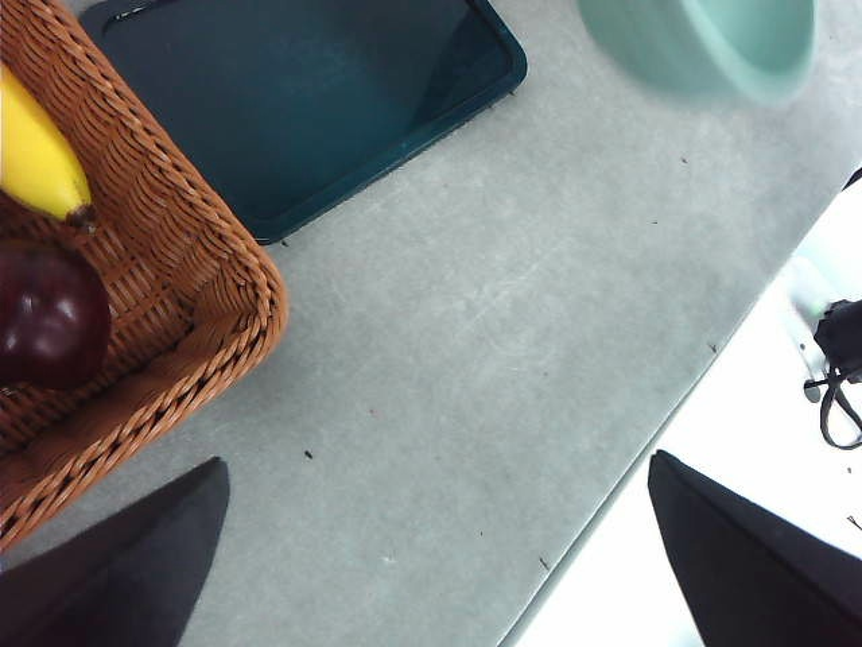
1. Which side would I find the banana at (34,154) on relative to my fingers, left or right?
left
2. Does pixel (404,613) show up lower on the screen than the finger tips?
yes
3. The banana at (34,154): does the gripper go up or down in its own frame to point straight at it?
up
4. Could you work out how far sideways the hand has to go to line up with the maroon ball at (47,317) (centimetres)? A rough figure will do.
16 left
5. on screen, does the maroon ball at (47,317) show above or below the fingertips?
above
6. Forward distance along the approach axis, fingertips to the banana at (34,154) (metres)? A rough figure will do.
0.18
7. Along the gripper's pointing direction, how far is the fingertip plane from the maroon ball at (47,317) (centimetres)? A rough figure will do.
12
